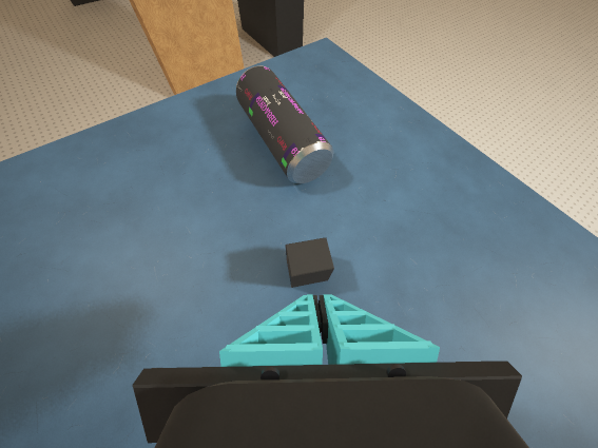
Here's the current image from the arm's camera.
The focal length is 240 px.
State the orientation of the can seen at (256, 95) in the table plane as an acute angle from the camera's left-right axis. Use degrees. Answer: 61
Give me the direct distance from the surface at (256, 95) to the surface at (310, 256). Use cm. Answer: 17.8
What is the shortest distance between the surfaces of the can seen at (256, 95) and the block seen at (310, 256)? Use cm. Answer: 7.3
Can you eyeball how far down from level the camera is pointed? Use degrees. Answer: 63
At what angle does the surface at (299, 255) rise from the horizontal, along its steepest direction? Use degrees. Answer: 0
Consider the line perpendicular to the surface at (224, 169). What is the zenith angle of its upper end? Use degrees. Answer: 0
